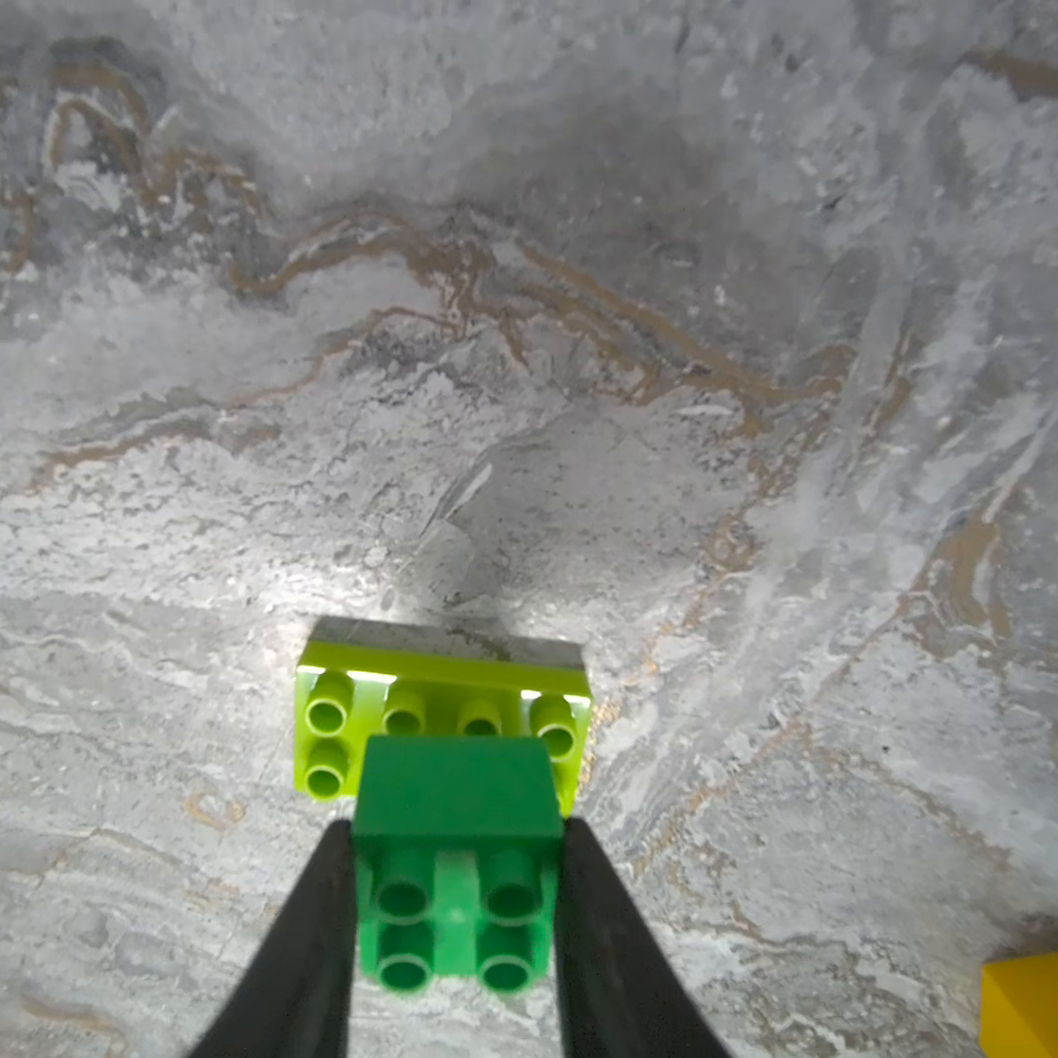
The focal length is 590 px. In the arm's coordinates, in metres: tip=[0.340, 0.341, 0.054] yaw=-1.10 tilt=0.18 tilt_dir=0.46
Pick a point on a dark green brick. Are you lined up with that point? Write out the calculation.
Dark green brick: at (458, 787)
Where the gripper would land: (466, 856)
Gap right in the picture ≈ -0.002 m
Gap up in the picture ≈ 0.013 m
Picture right, in the arm's axes = (cos(yaw), sin(yaw)) = (cos(-1.10), sin(-1.10)) = (0.454, -0.891)
Picture up, in the arm's axes = (-sin(yaw), cos(yaw)) = (0.891, 0.454)
Move = gap right × picture right + gap up × picture up = -0.002 × (0.454, -0.891) + 0.013 × (0.891, 0.454) = (0.011, 0.008) m
Goal = tip + move = (0.340, 0.341) + (0.011, 0.008) = (0.351, 0.349) m
Length of the move = √(0.011² + 0.008²) = 0.014 m
Lined up (within 0.02 m)? 0.014 < 0.02, so yes
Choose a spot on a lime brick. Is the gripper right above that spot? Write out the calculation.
Lime brick: at (429, 681)
Where the gripper would land: (466, 856)
Gap right in the picture ≈ -0.008 m
Gap up in the picture ≈ 0.010 m
Picture right, in the arm's axes = (cos(yaw), sin(yaw)) = (cos(-1.10), sin(-1.10)) = (0.454, -0.891)
Picture up, in the arm's axes = (-sin(yaw), cos(yaw)) = (0.891, 0.454)
Move = gap right × picture right + gap up × picture up = -0.008 × (0.454, -0.891) + 0.010 × (0.891, 0.454) = (0.005, 0.012) m
Goal = tip + move = (0.340, 0.341) + (0.005, 0.012) = (0.345, 0.353) m
Length of the move = √(0.005² + 0.012²) = 0.013 m
Lined up (within 0.02 m)? 0.013 < 0.02, so yes
